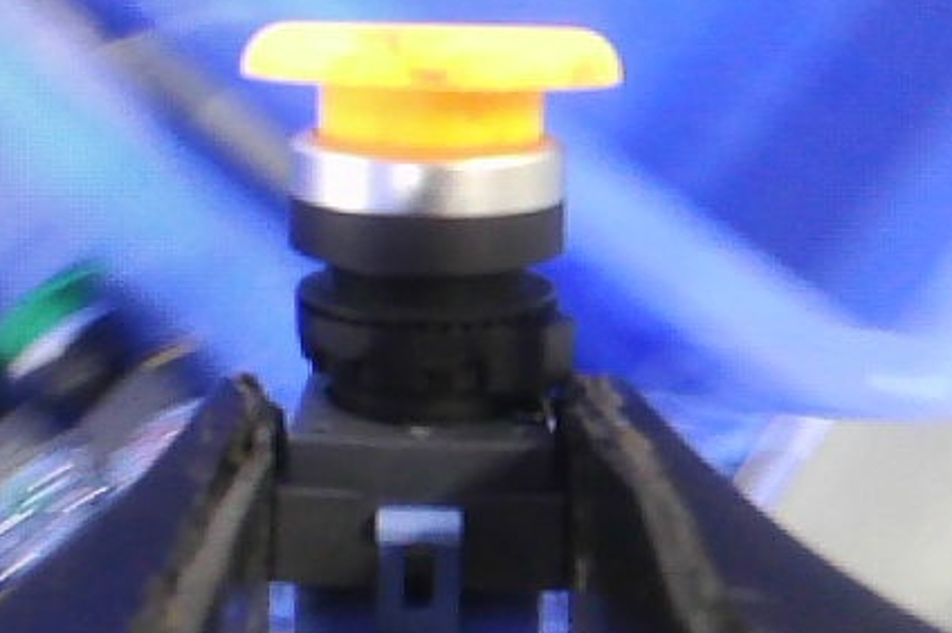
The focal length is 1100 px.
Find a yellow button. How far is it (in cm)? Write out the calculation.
Pixel: (407, 90)
Edge pixels: (432, 25), (432, 156)
Apparent size = 156 - 25 = 131 px
Physical size ≈ 1.3 cm
Depth = focal length × physical size / apparent size = 1100 × 1.3 / 131 = 10.9 cm
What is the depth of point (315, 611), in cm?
11.2
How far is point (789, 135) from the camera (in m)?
0.360
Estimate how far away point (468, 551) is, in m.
0.108
